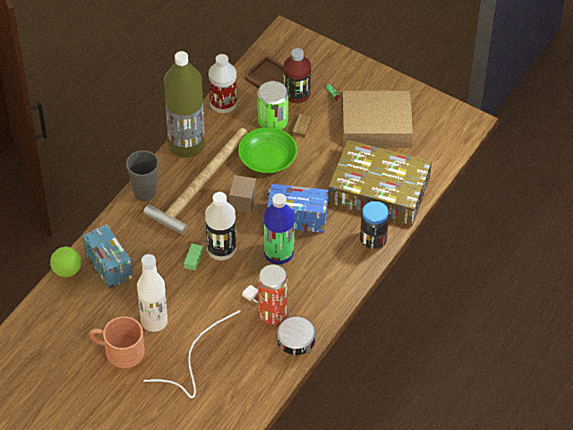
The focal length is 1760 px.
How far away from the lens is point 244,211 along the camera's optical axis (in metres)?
4.123

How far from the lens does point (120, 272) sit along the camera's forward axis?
396.8 centimetres

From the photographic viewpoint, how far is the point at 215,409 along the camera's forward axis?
3.798 meters

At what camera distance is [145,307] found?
3851 millimetres

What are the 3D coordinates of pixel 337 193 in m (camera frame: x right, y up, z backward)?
(0.120, 0.049, -4.103)

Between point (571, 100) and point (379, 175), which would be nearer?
point (379, 175)

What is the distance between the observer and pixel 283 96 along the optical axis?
165.46 inches

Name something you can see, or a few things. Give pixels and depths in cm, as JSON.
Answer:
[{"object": "jar", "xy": [374, 225], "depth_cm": 399.1}, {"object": "can", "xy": [273, 105], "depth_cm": 419.5}]

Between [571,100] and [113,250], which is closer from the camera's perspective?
[113,250]

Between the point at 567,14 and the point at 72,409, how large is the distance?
8.441 ft

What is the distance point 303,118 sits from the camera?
14.053 feet

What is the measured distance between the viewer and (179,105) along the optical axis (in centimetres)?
407.6

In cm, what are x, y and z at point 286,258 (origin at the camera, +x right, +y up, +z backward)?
(-0.1, -9.9, -402.4)

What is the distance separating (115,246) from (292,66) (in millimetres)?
650

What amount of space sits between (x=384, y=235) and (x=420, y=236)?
1122mm

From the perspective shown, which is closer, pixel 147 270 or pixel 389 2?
pixel 147 270

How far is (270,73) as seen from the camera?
14.404ft

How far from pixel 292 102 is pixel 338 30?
1352mm
